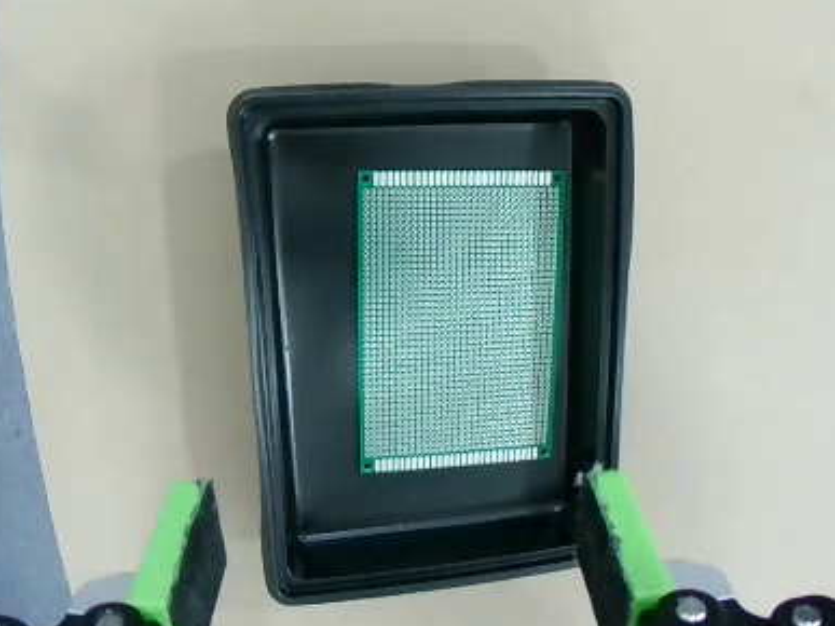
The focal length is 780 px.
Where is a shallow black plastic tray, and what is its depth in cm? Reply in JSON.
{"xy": [344, 534], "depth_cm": 30.5}
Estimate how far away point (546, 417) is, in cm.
31.0
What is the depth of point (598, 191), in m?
0.275
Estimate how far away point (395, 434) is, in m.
0.302
